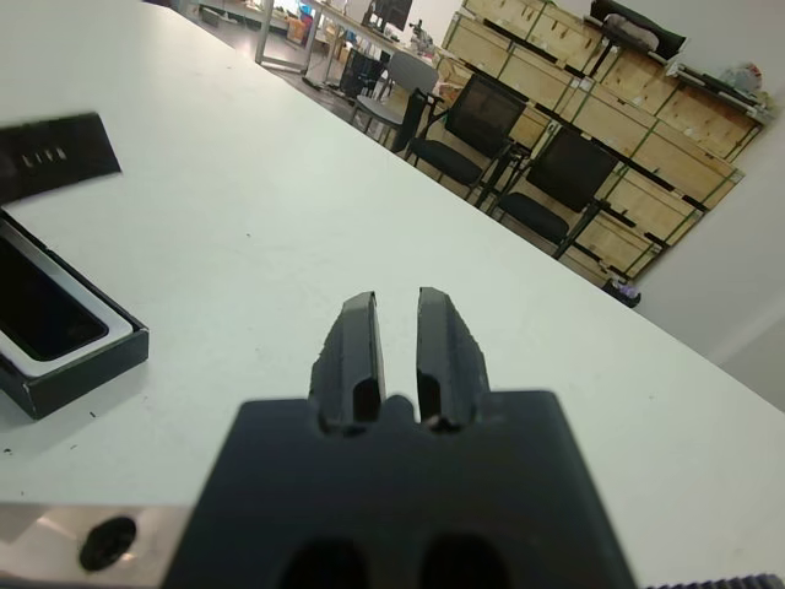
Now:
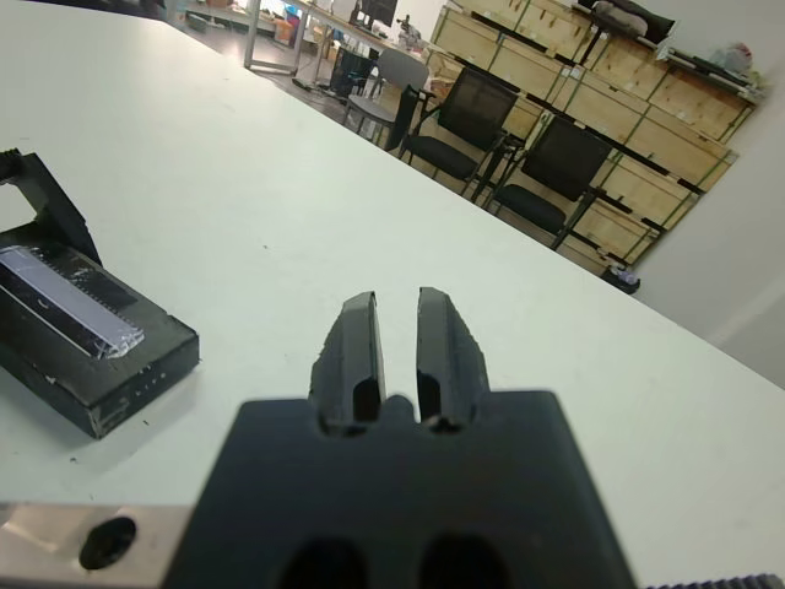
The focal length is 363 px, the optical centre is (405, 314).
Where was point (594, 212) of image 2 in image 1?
[597, 225]
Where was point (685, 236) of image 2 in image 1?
[688, 252]
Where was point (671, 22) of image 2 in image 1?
[682, 39]
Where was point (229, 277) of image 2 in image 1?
[207, 263]
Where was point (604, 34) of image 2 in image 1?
[614, 48]
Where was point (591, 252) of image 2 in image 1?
[593, 264]
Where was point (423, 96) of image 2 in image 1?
[431, 100]
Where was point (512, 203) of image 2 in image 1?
[515, 211]
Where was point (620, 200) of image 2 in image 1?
[623, 214]
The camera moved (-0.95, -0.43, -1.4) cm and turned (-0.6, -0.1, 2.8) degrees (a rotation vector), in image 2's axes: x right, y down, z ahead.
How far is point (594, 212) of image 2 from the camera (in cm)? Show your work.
Match in image 1: (597, 225)
Lens distortion: small
Corrected for the turn = (597, 225) rotated by (0.6, 0.1, -2.8) degrees = (594, 212)
Parallax in x = 594 − 594 = 0 px, too small to triangulate
Depth ≈ 266.8 cm
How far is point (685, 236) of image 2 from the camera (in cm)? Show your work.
Match in image 1: (688, 252)
Lens distortion: small
Corrected for the turn = (688, 252) rotated by (0.6, 0.1, -2.8) degrees = (686, 234)
Parallax in y = 234 − 236 = -2 px, too small to triangulate
Depth ≈ 246.6 cm
